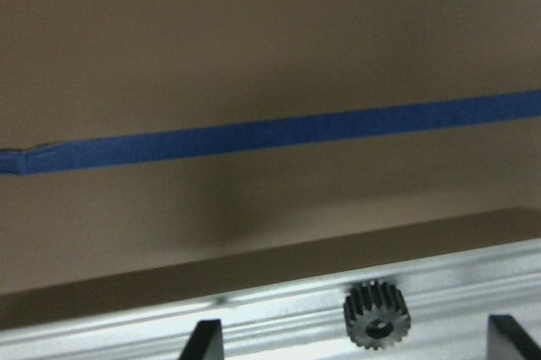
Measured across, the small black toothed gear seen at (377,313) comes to 2.1 cm.
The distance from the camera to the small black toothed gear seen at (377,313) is 15.2 cm.
